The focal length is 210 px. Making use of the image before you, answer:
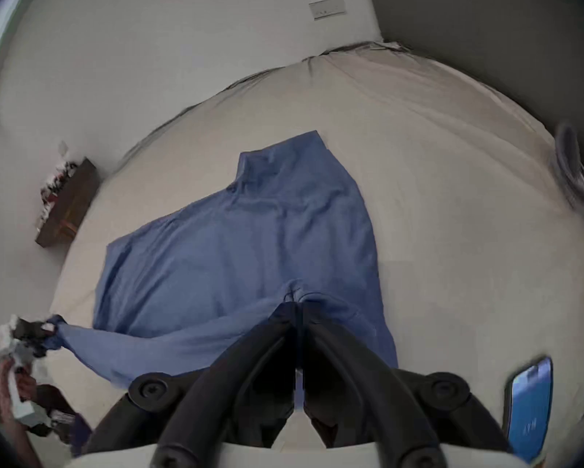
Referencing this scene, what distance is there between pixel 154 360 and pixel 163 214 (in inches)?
12.98

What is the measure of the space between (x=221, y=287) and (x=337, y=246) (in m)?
0.16

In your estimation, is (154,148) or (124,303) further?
(154,148)

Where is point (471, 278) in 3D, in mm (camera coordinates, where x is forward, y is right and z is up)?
(164, 192, -52)

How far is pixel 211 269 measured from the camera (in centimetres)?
29.3

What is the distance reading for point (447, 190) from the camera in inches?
8.84

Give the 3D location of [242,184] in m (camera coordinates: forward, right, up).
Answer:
(0.354, -0.087, 0.086)

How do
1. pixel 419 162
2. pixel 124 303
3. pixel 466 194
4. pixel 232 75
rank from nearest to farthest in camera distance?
pixel 466 194 < pixel 419 162 < pixel 124 303 < pixel 232 75

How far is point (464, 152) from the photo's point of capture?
23.9 centimetres

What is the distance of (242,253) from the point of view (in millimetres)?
289

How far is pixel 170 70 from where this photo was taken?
30.89 inches

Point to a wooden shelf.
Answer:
[63, 205]

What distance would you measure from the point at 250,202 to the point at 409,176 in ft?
0.82

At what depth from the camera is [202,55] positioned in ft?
2.50

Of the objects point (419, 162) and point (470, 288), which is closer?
point (470, 288)

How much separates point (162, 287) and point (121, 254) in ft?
0.74

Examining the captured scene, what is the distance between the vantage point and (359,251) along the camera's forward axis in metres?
0.23

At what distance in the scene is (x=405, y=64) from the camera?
1.552 ft
